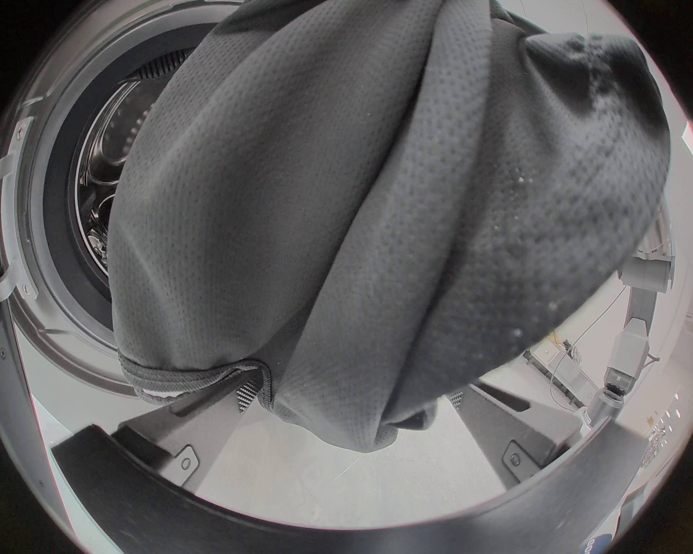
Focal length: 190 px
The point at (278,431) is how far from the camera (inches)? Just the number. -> 14.3
